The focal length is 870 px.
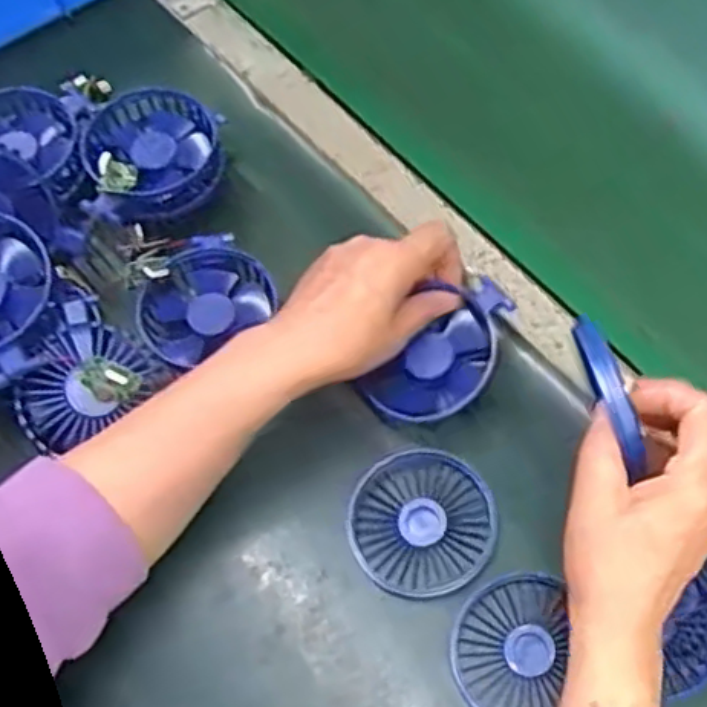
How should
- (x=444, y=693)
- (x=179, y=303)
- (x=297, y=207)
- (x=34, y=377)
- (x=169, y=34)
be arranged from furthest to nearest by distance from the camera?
(x=169, y=34), (x=297, y=207), (x=179, y=303), (x=34, y=377), (x=444, y=693)

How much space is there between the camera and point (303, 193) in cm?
67.5

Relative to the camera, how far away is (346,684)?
494 millimetres

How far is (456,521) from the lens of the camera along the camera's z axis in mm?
530

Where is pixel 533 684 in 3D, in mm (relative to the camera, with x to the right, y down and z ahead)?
(102, 188, 475)

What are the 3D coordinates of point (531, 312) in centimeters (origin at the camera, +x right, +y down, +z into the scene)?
(12.2, -2.7, 58.8)

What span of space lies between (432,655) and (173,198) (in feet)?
1.174

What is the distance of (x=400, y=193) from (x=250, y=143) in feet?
0.415

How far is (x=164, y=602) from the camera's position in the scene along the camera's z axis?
544 mm

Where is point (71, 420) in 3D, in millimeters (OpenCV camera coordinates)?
(-173, 42, 556)

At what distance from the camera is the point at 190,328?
0.606 m

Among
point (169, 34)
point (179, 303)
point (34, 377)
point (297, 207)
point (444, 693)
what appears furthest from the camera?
point (169, 34)

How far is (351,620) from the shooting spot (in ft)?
1.680

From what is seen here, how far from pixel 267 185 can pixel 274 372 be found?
23.0 centimetres

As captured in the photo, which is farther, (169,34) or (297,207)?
(169,34)

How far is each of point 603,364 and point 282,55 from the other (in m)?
0.429

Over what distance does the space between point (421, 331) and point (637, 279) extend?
223 millimetres

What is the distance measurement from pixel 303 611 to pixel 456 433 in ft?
0.495

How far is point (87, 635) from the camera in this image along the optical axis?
489mm

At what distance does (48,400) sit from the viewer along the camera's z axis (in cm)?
55.0

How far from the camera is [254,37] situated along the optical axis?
0.756 metres
